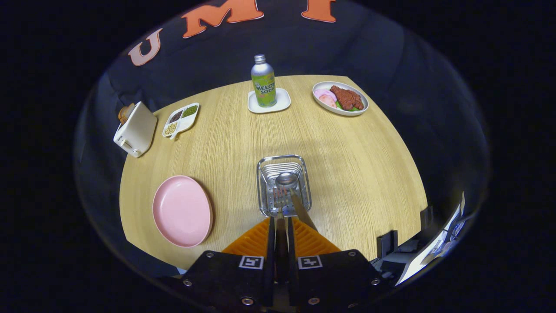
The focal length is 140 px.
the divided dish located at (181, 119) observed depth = 428 millimetres
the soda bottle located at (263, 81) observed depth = 322 millimetres
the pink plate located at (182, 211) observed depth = 276 millimetres
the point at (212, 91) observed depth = 545 millimetres
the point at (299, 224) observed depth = 120 millimetres
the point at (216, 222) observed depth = 270 millimetres
